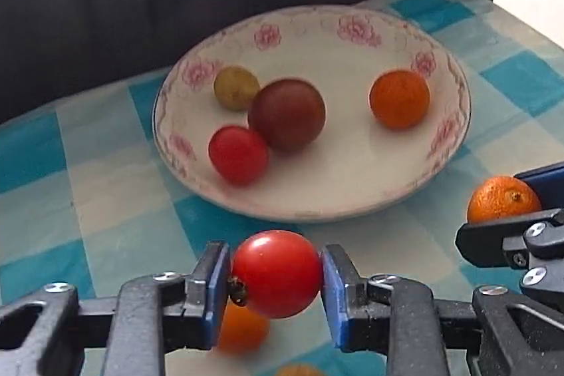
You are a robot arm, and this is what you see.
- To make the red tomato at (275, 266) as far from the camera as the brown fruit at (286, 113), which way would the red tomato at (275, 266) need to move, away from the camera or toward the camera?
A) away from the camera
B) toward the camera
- A
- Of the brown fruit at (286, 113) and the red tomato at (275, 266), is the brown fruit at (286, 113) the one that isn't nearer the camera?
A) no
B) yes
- B
